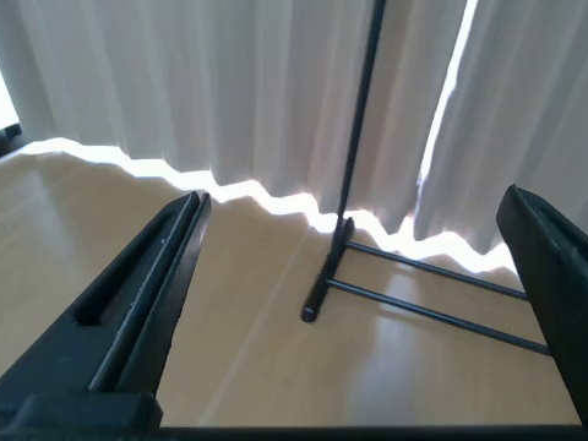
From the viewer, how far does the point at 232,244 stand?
1.092 meters

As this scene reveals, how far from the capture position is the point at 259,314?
90.9 cm

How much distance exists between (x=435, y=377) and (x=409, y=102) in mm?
618

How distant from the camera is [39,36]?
1.199 metres

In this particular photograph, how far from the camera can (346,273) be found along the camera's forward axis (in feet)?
3.341

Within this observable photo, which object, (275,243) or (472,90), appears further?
(275,243)

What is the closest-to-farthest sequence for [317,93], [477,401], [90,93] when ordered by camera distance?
[477,401]
[317,93]
[90,93]

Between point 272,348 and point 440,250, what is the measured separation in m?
0.552

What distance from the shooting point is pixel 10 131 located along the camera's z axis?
1.426m

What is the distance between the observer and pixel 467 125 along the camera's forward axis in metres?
0.883

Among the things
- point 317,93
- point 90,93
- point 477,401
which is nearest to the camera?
point 477,401

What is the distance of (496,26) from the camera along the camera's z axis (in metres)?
0.742

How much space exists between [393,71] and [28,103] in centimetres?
117.7

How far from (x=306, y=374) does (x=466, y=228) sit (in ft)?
1.896

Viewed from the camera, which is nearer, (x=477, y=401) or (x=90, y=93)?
(x=477, y=401)

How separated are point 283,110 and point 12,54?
87.3cm

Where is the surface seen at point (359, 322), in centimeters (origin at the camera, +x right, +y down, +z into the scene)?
(15.1, 23.3, 89.9)

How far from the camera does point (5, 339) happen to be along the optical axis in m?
0.849

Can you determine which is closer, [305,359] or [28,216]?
[305,359]

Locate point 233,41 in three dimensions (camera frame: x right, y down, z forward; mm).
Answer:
(-150, -450, 1002)

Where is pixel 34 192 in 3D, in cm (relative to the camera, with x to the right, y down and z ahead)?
(-76.9, -8.2, 123.3)

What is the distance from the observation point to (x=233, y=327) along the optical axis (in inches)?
34.81

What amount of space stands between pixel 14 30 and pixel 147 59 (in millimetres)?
449
